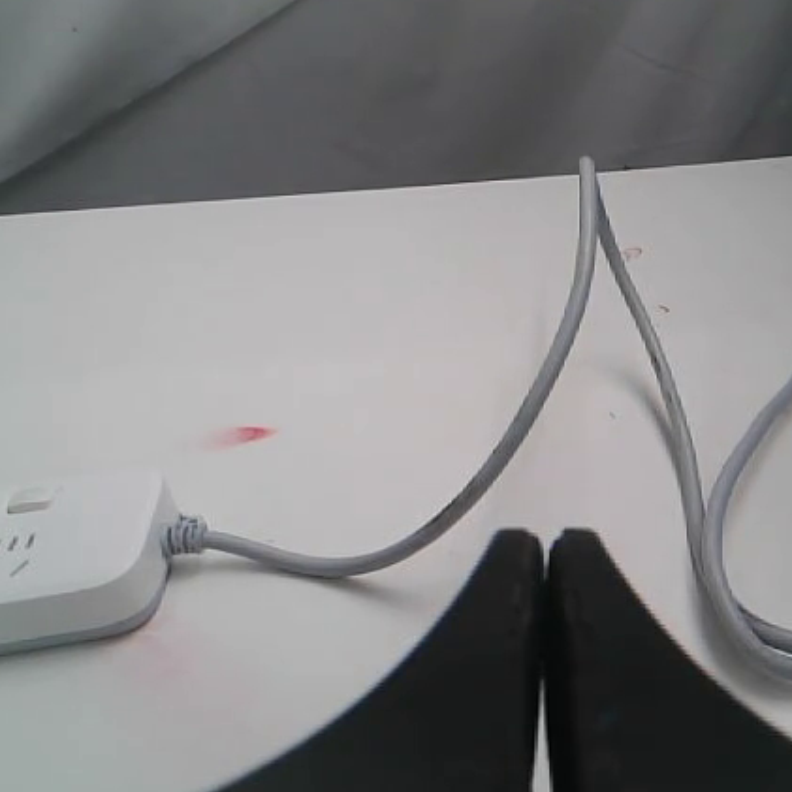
Operator: Camera view: the power strip at <47, 563> left or right of the gripper?
Robot: Left, I think.
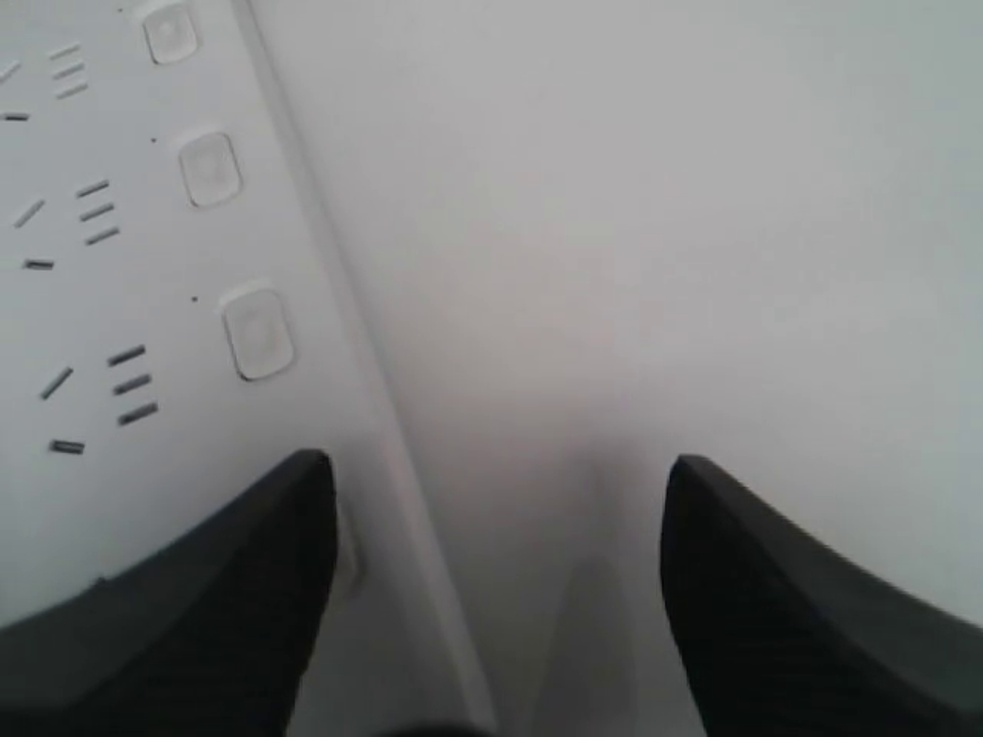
Operator: Camera view: the switch at <254, 318> left or right of the gripper?
Robot: Left, I think.
